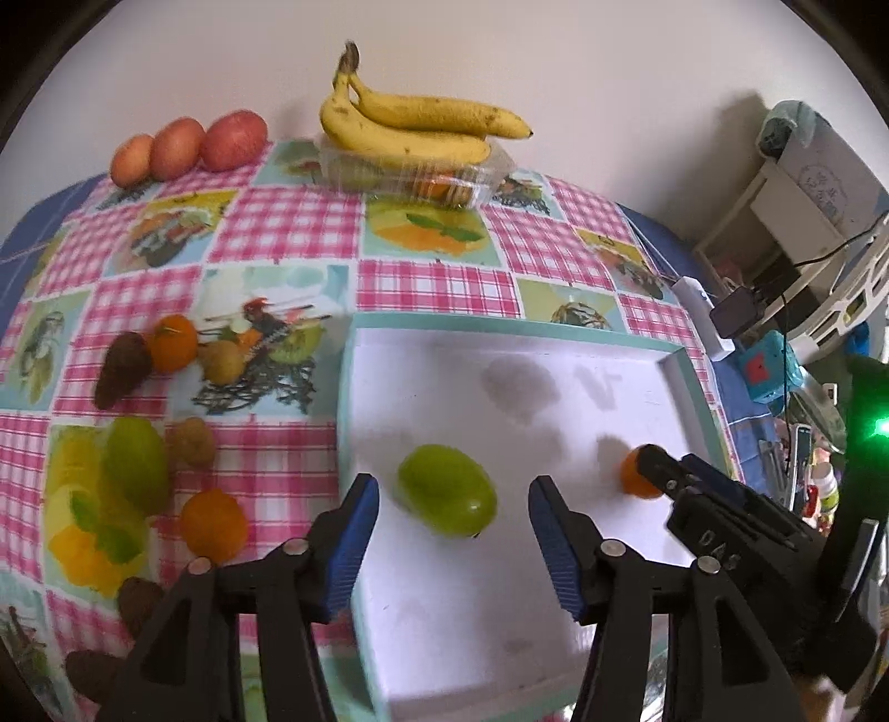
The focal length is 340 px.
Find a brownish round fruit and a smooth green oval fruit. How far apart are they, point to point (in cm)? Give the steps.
Brownish round fruit: pixel (223, 361), depth ≈ 15.9 cm
Smooth green oval fruit: pixel (448, 490), depth ≈ 14.8 cm
Gap in the image plane ≈ 13.9 cm
Depth gap = 15.9 − 14.8 = 1.1 cm
Distance = √(gap in the image plane² + depth gap²) = √(13.9² + 1.1²) = 13.9 cm
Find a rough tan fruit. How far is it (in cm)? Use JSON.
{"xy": [192, 449], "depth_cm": 13.6}
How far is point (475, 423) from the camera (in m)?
0.206
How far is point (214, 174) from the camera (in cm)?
25.7
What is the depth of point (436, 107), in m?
0.240
